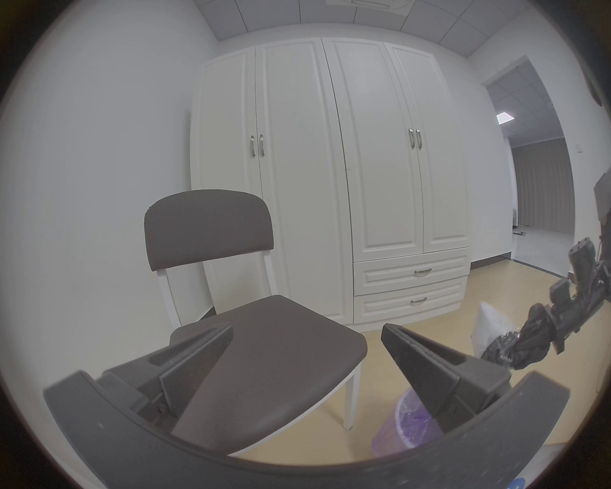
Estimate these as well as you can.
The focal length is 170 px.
<question>distance camera the surface at (198,145)
Reply in plain English.</question>
<answer>It's 69.9 centimetres away.</answer>
<question>distance camera the surface at (369,111)
Reply in plain English.</question>
<answer>It's 64.4 centimetres away.</answer>
<question>distance camera the surface at (216,292)
Reply in plain English.</question>
<answer>It's 84.3 centimetres away.</answer>
<question>distance camera the surface at (172,183)
Reply in plain English.</question>
<answer>It's 81.7 centimetres away.</answer>
<question>distance camera the surface at (328,155)
Reply in plain English.</question>
<answer>It's 69.9 centimetres away.</answer>
<question>distance camera the surface at (278,366)
Reply in plain English.</question>
<answer>It's 24.9 centimetres away.</answer>
<question>In this photo, does the surface at (438,281) lie less than 160 centimetres from the point the shot was taken from?</question>
<answer>yes</answer>
